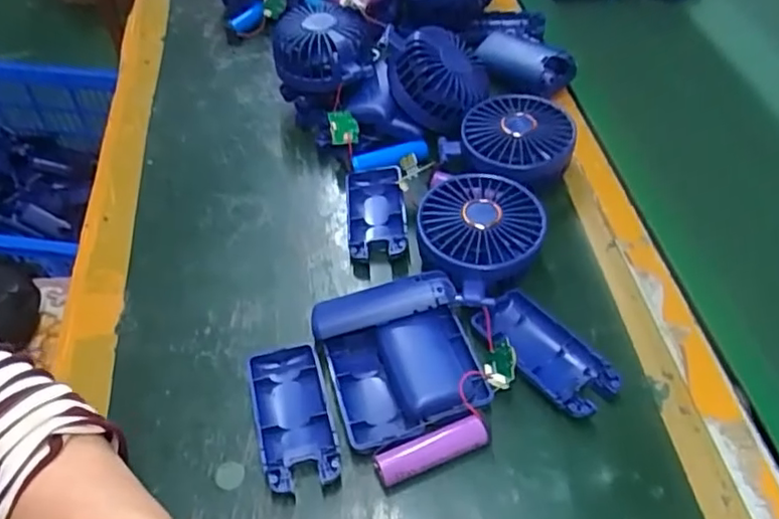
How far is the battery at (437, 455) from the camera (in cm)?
35.6
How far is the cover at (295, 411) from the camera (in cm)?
37.6
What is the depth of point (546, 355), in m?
0.38
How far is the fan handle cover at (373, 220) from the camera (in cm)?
46.9
